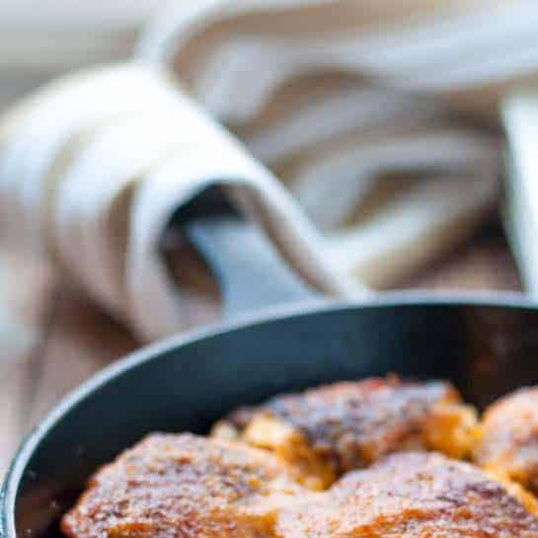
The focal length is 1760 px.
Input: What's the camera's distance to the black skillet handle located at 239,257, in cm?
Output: About 77.2 cm.
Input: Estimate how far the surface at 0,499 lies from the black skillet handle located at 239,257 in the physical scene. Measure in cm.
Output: About 25.7 cm.
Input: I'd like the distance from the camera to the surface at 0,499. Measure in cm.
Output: About 54.7 cm.
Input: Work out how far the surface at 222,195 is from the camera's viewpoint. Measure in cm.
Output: About 79.4 cm.
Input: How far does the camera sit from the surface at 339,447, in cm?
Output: About 60.8 cm.
